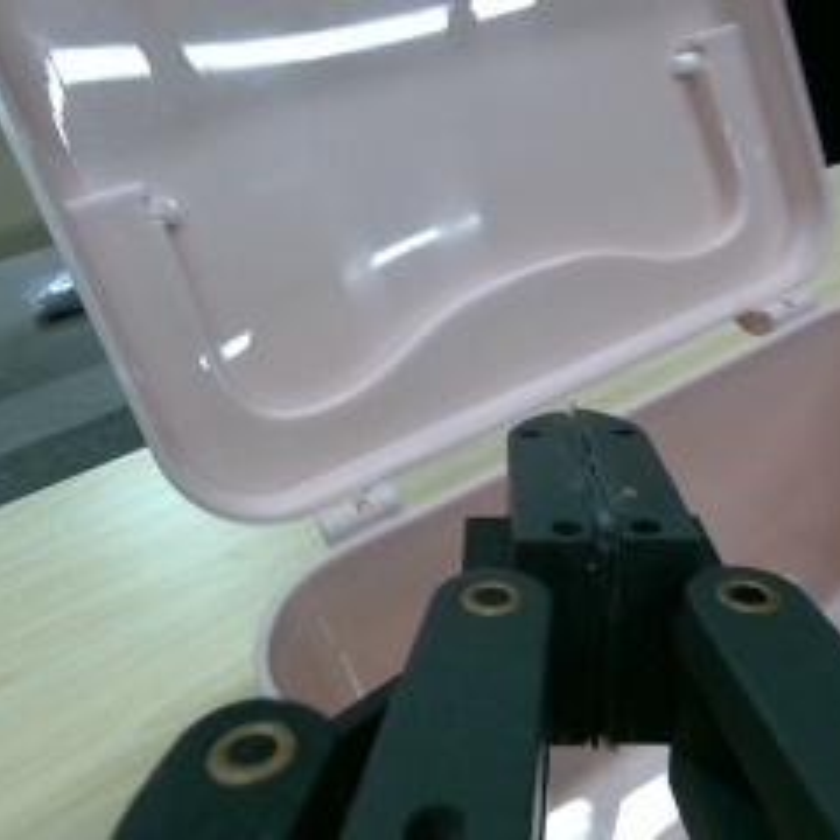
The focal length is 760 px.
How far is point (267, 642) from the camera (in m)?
0.160
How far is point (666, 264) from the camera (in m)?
0.226
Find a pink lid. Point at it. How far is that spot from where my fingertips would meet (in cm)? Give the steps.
Where the fingertips would meet: at (574, 471), depth ≈ 11.4 cm
Pink lid: at (404, 204), depth ≈ 19.6 cm
Forward = object depth - fingertip depth = 19.6 - 11.4 = 8.2 cm
Right of the fingertips ≈ -3.7 cm
Down from the fingertips ≈ -6.3 cm
Total distance = √(forward² + right² + down²) = √(8.2² + (-3.7)² + (-6.3)²) = 11.0 cm
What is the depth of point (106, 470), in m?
0.397
